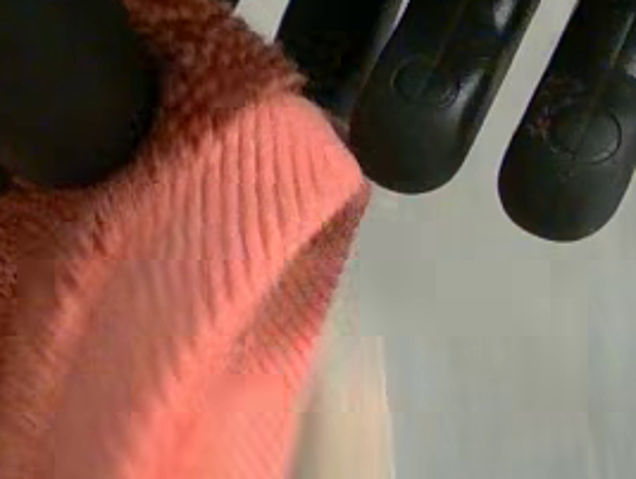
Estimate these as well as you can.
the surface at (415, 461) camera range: 0.65 metres.
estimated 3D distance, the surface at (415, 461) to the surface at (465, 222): 0.17 metres.
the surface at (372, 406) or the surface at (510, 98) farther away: The surface at (510, 98).
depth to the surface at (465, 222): 0.61 metres.
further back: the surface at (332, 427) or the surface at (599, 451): The surface at (599, 451).
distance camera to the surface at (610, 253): 0.60 metres.
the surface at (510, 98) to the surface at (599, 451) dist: 0.24 metres.
